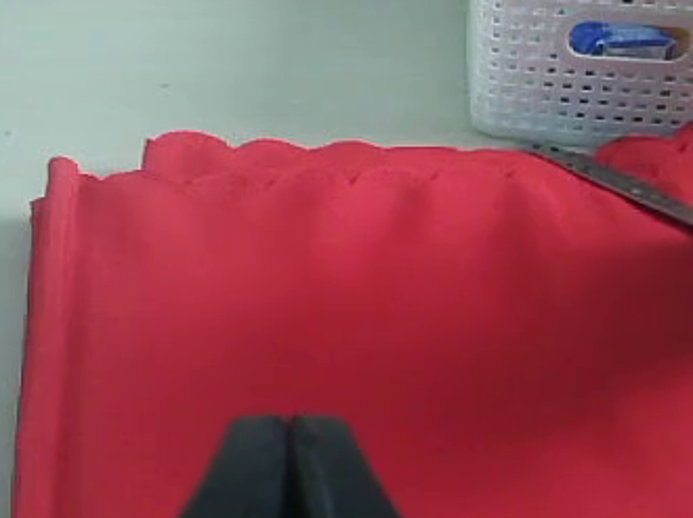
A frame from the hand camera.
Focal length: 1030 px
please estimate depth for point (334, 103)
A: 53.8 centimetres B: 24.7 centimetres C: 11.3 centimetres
A
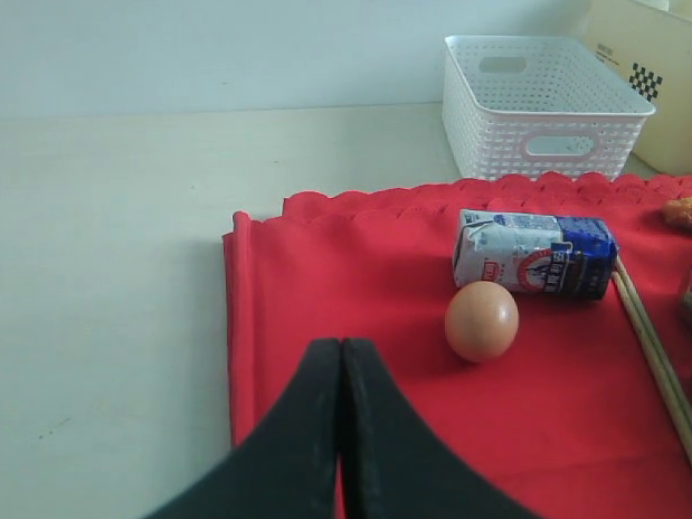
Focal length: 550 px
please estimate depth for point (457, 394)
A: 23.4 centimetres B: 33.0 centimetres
B
